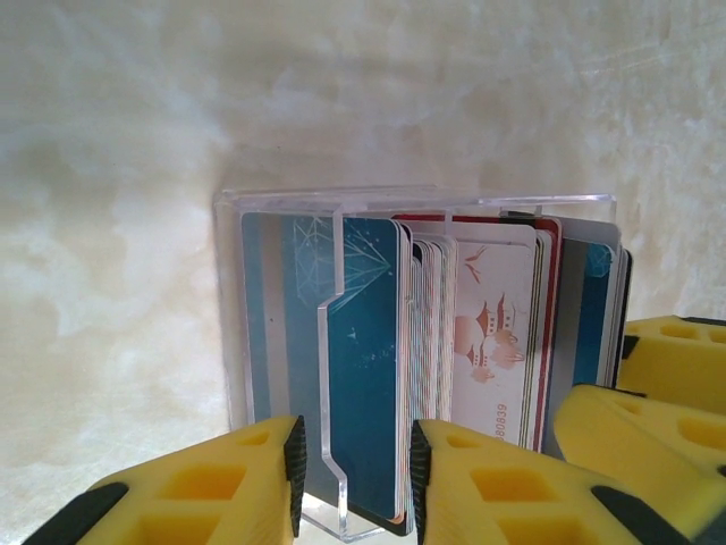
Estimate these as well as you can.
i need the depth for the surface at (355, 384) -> 4.8 inches
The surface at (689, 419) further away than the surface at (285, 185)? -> Nope
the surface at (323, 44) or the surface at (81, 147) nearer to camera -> The surface at (81, 147)
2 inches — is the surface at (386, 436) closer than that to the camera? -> Nope
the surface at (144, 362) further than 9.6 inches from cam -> Nope
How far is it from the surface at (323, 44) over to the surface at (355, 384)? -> 4.4 inches
